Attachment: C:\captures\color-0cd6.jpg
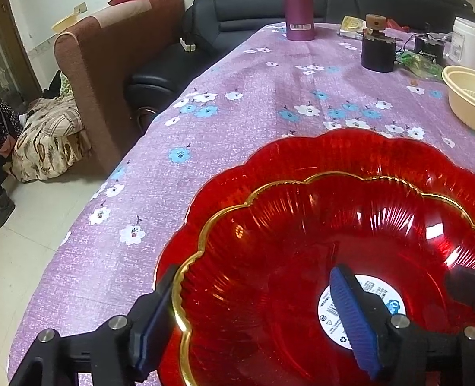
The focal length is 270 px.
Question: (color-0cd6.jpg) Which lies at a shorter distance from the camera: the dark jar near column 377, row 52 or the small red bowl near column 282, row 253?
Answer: the small red bowl

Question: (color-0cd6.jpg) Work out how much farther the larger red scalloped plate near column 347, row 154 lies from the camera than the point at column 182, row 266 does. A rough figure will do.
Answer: approximately 5 cm

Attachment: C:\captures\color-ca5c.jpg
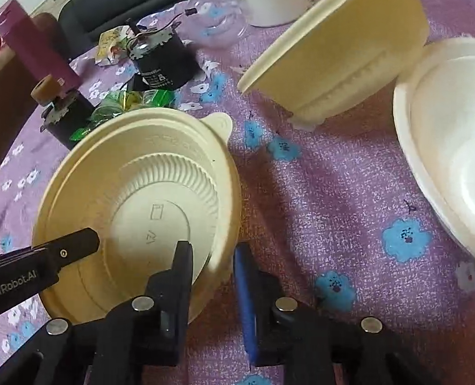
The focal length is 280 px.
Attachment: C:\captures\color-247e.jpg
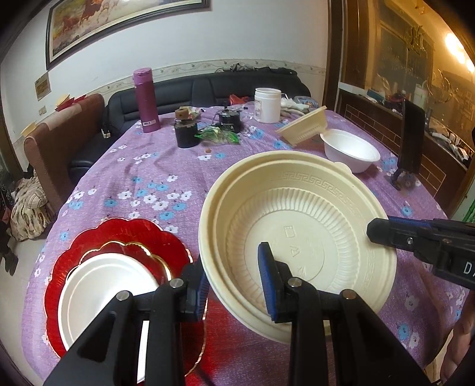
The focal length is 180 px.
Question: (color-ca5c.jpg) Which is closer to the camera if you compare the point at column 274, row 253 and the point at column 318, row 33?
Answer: the point at column 318, row 33

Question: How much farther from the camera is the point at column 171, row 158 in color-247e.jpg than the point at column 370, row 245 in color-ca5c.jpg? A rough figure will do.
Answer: 24 cm

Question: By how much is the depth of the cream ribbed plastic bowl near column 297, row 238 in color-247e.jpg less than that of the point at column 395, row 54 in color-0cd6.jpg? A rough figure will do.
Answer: 19 cm

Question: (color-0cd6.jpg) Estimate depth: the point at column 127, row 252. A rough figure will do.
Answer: approximately 18 cm

